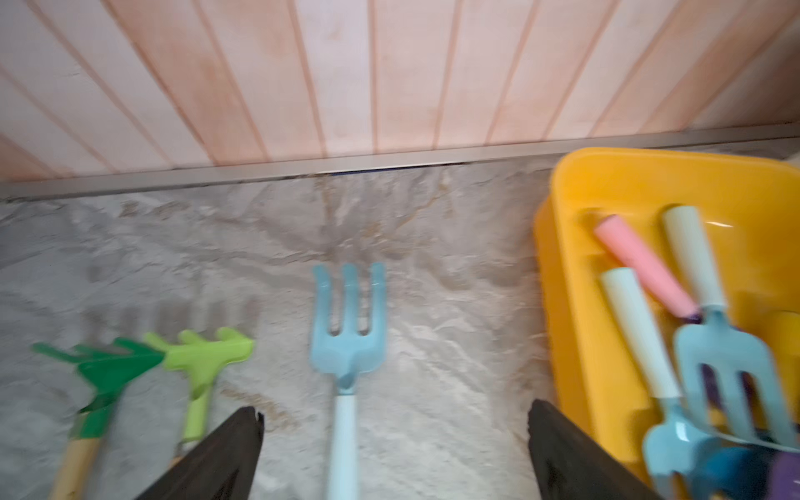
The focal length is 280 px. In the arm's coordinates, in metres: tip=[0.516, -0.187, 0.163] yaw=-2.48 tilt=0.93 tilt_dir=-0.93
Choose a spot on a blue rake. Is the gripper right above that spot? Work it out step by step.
Blue rake: at (348, 342)
Going straight down, the gripper lands at: (388, 408)
Gap right in the picture ≈ -0.035 m
Gap up in the picture ≈ 0.048 m
Picture right, in the arm's axes = (cos(yaw), sin(yaw)) = (cos(-2.48), sin(-2.48)) = (-0.789, -0.614)
Picture up, in the arm's axes = (-sin(yaw), cos(yaw)) = (0.614, -0.789)
Move = gap right · picture right + gap up · picture up = -0.035 · (-0.789, -0.614) + 0.048 · (0.614, -0.789) = (0.057, -0.016) m
Goal = tip + move = (0.516, -0.187) + (0.057, -0.016) = (0.573, -0.203) m
Length of the move = √(0.057² + (-0.016)²) = 0.059 m
Lined up (within 0.02 m)? 0.059 ≥ 0.02, so no
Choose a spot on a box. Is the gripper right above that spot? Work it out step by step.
Box: at (562, 268)
Going straight down, the gripper lands at: (388, 408)
Gap right in the picture ≈ 0.127 m
Gap up in the picture ≈ 0.087 m
Picture right, in the arm's axes = (cos(yaw), sin(yaw)) = (cos(-2.48), sin(-2.48)) = (-0.789, -0.614)
Picture up, in the arm's axes = (-sin(yaw), cos(yaw)) = (0.614, -0.789)
Move = gap right · picture right + gap up · picture up = 0.127 · (-0.789, -0.614) + 0.087 · (0.614, -0.789) = (-0.047, -0.147) m
Goal = tip + move = (0.516, -0.187) + (-0.047, -0.147) = (0.469, -0.334) m
Length of the move = √((-0.047)² + (-0.147)²) = 0.154 m
Lined up (within 0.02 m)? 0.154 ≥ 0.02, so no
